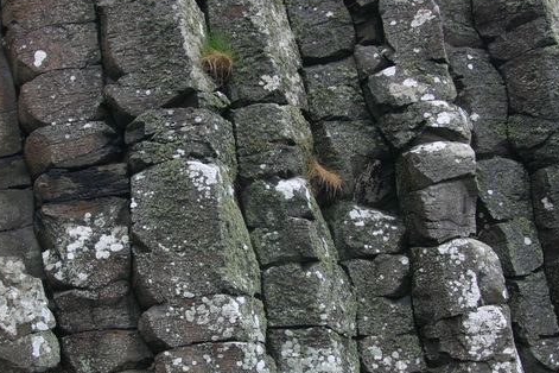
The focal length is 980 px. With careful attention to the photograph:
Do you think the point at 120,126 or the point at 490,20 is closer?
the point at 120,126

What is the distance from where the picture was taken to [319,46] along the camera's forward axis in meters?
11.3

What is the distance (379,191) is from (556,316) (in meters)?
2.30

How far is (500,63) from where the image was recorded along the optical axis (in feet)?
38.6

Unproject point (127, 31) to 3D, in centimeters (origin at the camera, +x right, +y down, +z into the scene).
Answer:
(-150, -153, 962)

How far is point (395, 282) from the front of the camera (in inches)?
398

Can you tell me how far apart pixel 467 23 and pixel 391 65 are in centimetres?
161

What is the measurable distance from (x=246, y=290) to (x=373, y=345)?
1.78 meters

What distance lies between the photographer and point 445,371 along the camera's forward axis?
9730mm

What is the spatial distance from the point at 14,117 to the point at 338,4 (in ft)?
13.0

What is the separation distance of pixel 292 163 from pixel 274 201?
457mm

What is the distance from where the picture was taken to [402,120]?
10.6 meters

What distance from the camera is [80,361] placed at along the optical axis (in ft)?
28.9

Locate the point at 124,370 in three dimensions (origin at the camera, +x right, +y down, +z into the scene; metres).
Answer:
(-1.41, 1.67, 8.77)

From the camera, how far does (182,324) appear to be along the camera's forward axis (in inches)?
338

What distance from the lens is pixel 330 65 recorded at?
1119 cm

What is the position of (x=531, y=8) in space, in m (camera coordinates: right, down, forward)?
(2.91, -2.05, 11.65)

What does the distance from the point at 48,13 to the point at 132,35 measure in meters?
0.96

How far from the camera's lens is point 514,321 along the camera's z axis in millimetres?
10564
